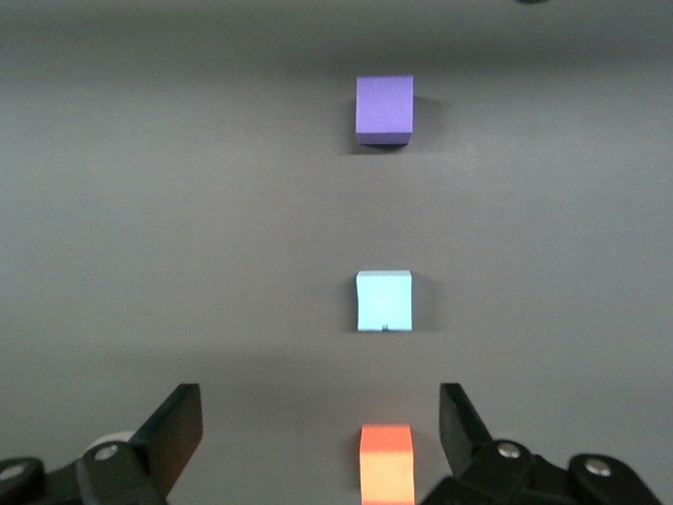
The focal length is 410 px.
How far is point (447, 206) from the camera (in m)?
0.494
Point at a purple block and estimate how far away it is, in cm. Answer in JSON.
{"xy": [384, 105], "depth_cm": 44.3}
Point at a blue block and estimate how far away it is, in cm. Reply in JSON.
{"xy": [384, 289], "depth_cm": 47.7}
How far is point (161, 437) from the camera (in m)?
0.120
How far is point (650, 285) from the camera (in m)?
0.474
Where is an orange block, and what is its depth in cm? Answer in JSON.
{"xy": [386, 449], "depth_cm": 46.4}
